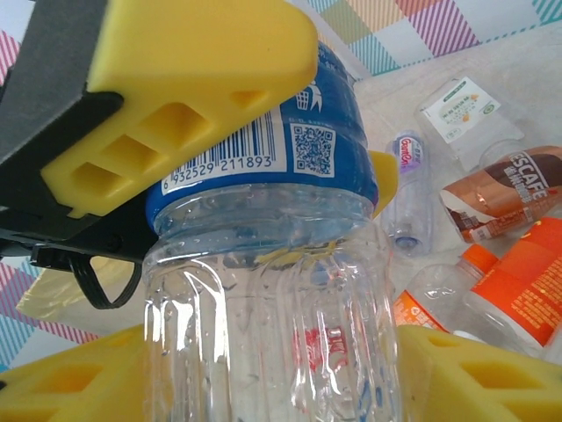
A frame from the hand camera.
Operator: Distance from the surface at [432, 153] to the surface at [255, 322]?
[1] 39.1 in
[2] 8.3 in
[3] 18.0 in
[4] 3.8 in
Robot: [3]
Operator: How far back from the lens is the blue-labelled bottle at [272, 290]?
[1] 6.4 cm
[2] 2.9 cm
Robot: [1]
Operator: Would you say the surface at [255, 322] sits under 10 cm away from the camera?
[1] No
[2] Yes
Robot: [2]
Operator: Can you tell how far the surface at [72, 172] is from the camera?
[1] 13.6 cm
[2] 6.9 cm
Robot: [2]
